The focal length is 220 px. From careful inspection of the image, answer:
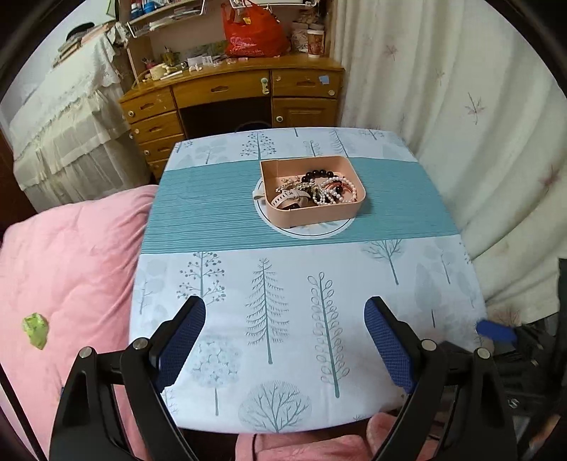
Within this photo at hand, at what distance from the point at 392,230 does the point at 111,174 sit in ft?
4.981

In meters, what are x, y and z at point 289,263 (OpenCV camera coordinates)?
(0.011, 0.036, 0.343)

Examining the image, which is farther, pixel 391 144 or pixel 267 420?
pixel 391 144

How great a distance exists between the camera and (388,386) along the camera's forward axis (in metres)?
0.237

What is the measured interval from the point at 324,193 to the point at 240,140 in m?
0.282

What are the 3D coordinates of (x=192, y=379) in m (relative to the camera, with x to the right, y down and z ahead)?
(-0.130, 0.201, 0.250)

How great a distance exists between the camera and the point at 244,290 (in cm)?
32.2

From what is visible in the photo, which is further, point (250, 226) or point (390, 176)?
point (390, 176)

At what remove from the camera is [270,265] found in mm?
342

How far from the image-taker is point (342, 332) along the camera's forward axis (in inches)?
11.24

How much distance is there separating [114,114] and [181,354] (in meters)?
1.424

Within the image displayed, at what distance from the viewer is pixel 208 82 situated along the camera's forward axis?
0.799 metres

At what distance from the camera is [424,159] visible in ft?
1.505

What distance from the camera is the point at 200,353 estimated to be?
271mm

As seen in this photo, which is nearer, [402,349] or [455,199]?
[402,349]

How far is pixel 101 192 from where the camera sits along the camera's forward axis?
1.131 meters

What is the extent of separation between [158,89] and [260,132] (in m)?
0.765

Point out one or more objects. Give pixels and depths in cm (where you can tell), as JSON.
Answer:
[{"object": "pale strap", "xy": [287, 197], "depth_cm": 33.8}, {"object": "white round mat", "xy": [312, 232], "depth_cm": 37.1}, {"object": "pink tray", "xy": [312, 193]}, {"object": "dark bead bracelet", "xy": [319, 174]}, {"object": "tablecloth", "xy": [283, 283], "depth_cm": 32.6}, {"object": "red bag", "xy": [253, 35]}]
